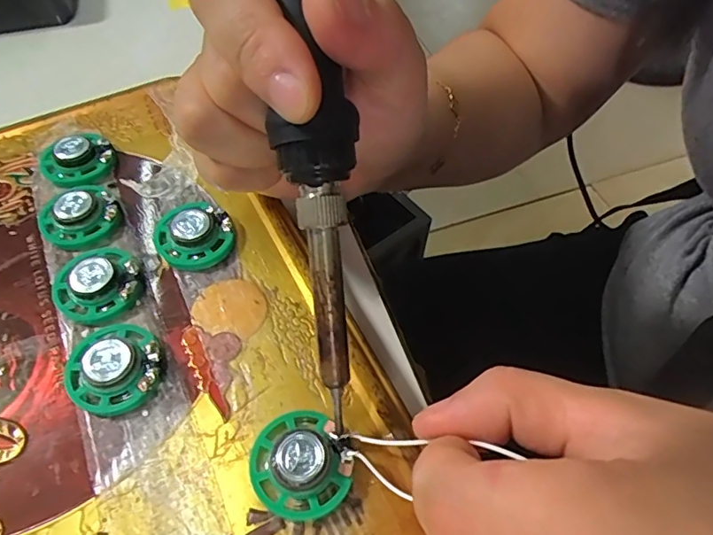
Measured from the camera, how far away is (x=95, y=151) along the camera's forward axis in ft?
0.658

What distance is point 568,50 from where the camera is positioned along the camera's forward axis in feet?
0.949

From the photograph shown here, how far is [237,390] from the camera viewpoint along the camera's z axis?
152 millimetres

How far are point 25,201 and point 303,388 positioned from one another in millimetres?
135

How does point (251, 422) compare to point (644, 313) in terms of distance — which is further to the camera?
point (644, 313)

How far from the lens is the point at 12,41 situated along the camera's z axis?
29.0cm

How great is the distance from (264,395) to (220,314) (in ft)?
0.105

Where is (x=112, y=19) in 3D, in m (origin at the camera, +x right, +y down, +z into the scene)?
(-0.140, -0.142, 0.288)

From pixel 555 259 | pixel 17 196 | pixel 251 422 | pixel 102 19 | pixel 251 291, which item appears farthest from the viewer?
pixel 555 259

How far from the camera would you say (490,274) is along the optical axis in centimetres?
42.7

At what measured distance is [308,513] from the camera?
13.1 cm

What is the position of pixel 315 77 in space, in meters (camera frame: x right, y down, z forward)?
(-0.009, -0.041, 0.111)

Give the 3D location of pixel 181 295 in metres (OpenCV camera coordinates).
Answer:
(-0.059, 0.009, 0.170)

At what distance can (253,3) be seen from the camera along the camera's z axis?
11.2cm

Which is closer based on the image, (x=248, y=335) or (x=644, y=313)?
(x=248, y=335)

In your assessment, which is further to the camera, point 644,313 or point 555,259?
point 555,259

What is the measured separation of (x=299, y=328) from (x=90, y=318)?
6.8 cm

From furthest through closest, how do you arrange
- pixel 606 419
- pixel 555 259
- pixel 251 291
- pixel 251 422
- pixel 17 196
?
pixel 555 259
pixel 17 196
pixel 251 291
pixel 251 422
pixel 606 419

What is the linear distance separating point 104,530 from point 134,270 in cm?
7.8

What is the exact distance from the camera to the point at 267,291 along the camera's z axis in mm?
173

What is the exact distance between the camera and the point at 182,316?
0.545 feet

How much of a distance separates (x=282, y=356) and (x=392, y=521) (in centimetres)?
5.6

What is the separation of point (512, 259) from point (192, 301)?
326 millimetres
